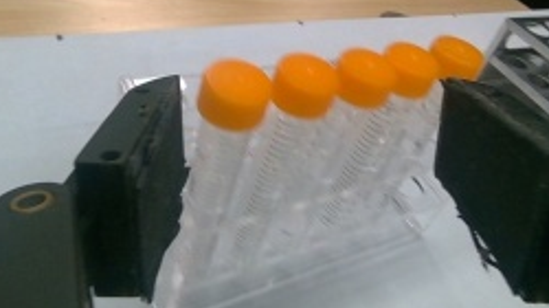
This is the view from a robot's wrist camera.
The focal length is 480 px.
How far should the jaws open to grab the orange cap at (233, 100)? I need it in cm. About 1.9 centimetres
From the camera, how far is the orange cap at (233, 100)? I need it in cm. About 13.3 centimetres
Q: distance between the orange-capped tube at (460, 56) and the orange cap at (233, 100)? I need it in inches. About 3.9 inches
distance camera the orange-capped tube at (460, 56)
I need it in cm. About 18.2 centimetres
